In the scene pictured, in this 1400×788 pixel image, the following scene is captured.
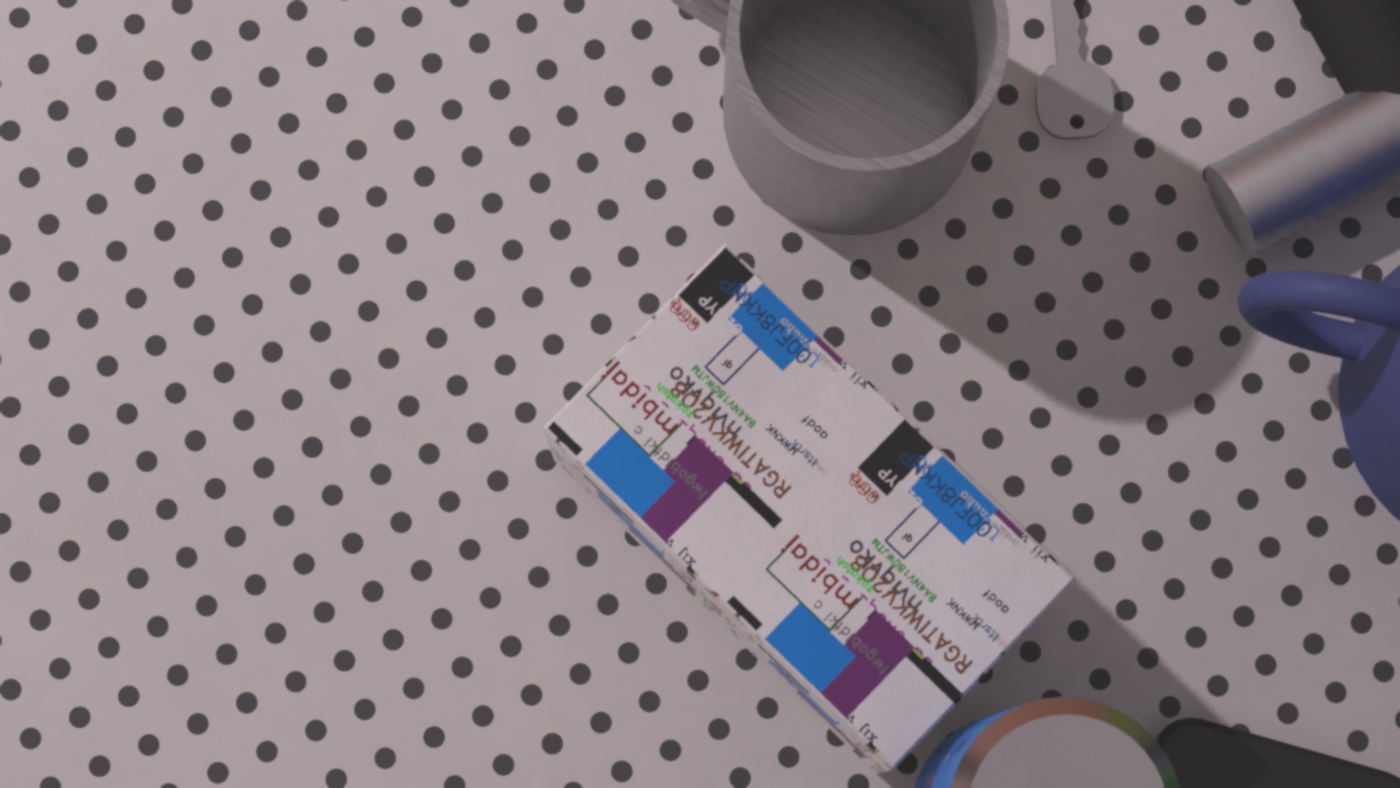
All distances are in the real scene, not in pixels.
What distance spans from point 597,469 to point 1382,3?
248 millimetres

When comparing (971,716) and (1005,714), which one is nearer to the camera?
(1005,714)

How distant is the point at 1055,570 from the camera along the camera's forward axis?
2.645 feet

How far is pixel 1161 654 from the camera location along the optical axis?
2.888ft

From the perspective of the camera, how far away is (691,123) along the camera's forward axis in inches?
35.35

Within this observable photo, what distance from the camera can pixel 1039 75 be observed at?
0.900m

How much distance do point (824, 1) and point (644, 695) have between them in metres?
0.192

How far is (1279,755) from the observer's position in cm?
86.9

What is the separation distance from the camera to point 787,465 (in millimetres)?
809

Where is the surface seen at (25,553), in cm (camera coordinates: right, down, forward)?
(-17.9, 4.2, 88.2)

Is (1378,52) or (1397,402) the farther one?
(1378,52)

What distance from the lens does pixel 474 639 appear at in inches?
34.65

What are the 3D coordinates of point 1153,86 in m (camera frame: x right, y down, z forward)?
(0.122, -0.083, 0.900)

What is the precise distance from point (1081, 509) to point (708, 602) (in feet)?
0.353

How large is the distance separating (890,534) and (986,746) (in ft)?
0.258

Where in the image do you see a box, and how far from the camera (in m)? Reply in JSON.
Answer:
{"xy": [804, 510], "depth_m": 0.808}

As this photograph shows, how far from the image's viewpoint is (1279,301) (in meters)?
0.820

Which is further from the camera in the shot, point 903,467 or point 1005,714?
point 903,467
